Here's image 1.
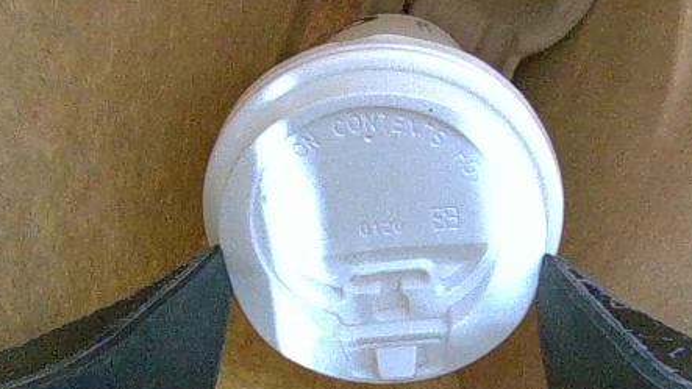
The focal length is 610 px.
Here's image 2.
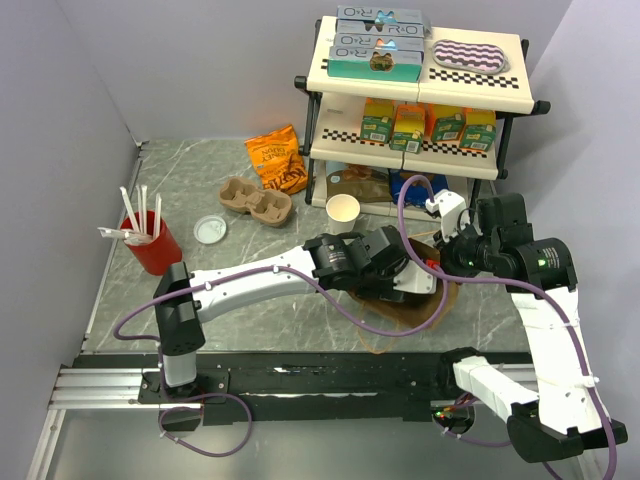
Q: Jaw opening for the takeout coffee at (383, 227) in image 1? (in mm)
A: 80 mm
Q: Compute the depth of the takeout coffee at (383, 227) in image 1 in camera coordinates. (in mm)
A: 142 mm
